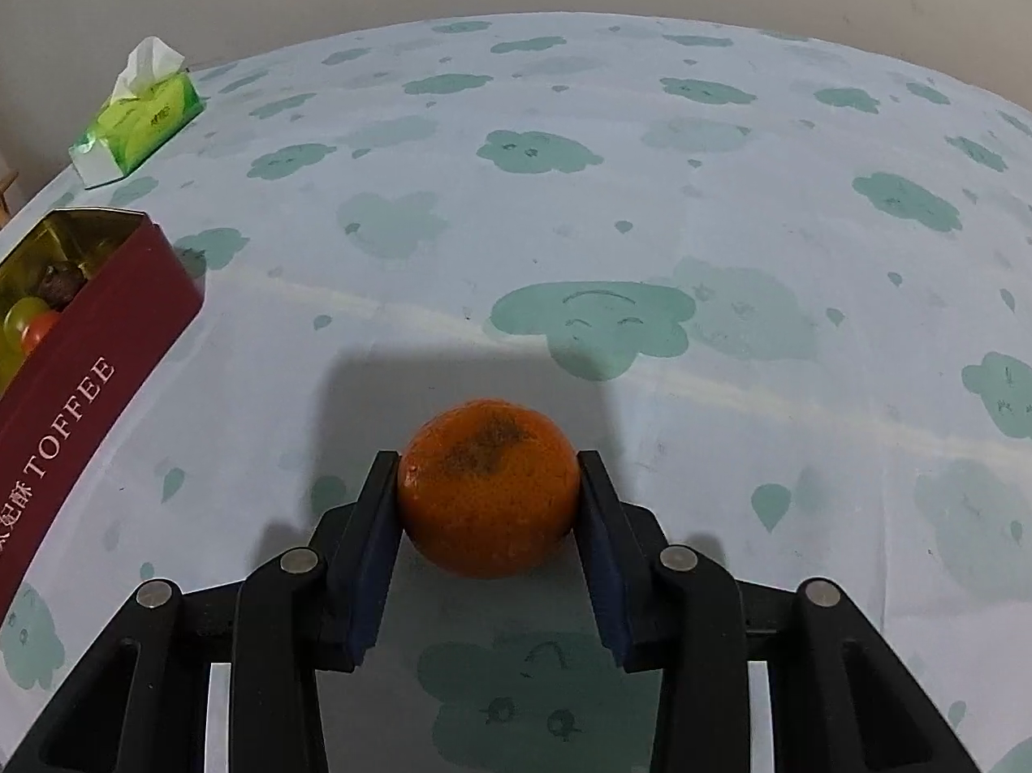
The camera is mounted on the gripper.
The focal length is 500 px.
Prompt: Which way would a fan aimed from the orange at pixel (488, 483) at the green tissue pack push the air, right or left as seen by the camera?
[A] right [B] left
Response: B

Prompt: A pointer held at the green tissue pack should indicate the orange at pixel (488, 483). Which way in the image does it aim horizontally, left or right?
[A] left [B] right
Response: B

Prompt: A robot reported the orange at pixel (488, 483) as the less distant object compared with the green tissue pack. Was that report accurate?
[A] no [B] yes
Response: B

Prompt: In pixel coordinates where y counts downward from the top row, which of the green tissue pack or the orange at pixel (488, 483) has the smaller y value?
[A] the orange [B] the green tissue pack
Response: B

